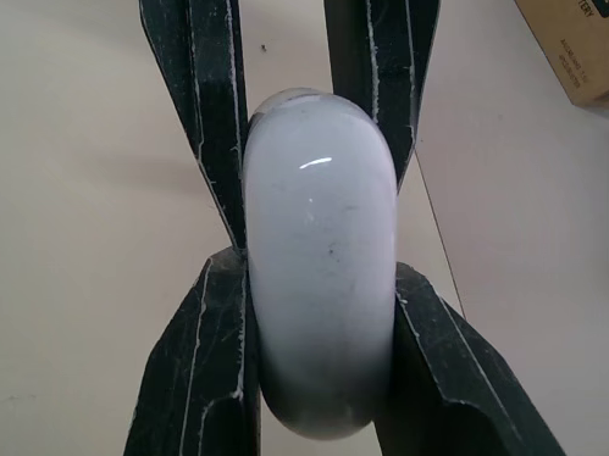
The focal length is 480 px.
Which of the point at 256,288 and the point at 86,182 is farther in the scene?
the point at 86,182

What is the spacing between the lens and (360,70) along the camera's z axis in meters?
0.09

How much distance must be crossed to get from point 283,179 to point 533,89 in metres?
0.36

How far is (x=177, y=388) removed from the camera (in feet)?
0.19

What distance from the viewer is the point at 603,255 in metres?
0.31

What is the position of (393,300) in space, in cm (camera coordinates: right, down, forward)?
(1.3, 1.1, 7.0)

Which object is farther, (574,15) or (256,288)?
(574,15)

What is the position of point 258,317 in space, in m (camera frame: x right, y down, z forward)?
(-0.007, 0.013, 0.069)

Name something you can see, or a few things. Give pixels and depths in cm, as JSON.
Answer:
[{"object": "case", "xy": [321, 267], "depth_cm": 6.3}]

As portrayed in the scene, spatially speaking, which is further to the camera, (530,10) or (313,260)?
(530,10)

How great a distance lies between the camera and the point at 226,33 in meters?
0.08

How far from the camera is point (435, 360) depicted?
62 mm

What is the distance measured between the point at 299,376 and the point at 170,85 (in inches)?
1.97

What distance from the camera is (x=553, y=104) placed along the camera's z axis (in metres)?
0.37

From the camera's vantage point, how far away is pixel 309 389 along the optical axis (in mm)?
67

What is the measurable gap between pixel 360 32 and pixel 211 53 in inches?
1.15

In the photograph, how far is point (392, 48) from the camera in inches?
3.39

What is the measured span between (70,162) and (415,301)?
0.469 feet
